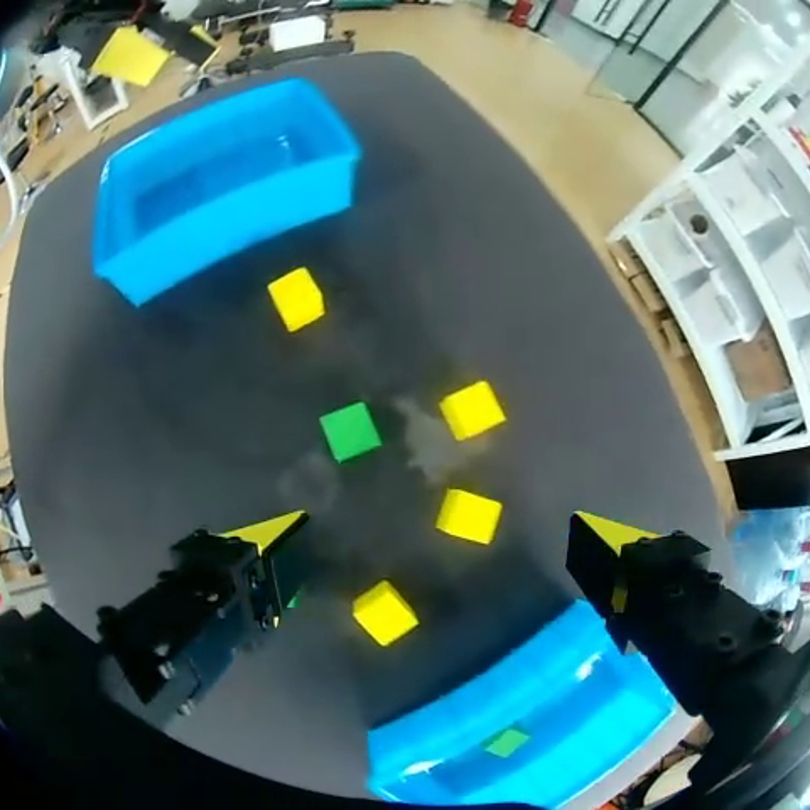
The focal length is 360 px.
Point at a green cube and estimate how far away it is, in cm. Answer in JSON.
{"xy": [350, 431], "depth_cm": 21.5}
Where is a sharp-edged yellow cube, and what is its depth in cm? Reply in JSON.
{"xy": [469, 515], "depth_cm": 22.0}
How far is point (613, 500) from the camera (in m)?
0.281
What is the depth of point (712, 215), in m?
0.894
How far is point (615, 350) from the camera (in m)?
0.318
